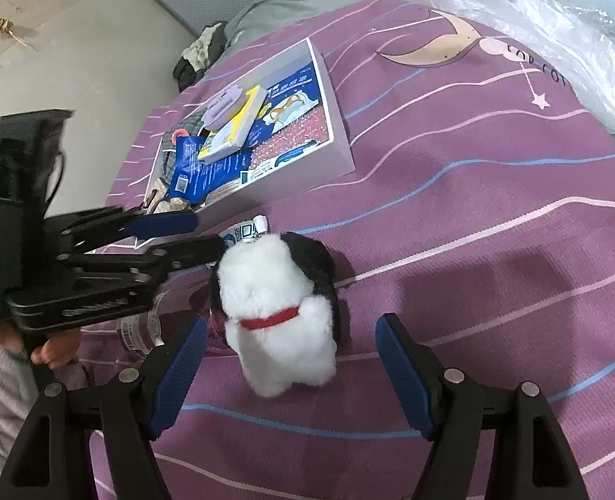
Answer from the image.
[request] How far does pixel (x=180, y=87) lie from the point of view of this shot? A rough figure will do. Spell it out.
[reply] Seventy-nine centimetres.
[request] Need depth of pixel (x=166, y=43) from the camera. A rough figure will do. Spell it out.
[reply] Seventy-six centimetres.
[request] How far is the red collar at pixel (x=279, y=315) from me, looking through this camera? A rough figure will do. Spell it out.
[reply] Thirteen centimetres.
[request] Pixel (x=111, y=24) vs pixel (x=165, y=256): how much deeper into the scene is the first? A rough figure will do. Spell it out.
[reply] Thirty-nine centimetres.
[request] Give me the direct distance from pixel (x=166, y=43) to the white box at pixel (x=333, y=113). A rough figure will do. Spell it out.
[reply] One hundred centimetres.
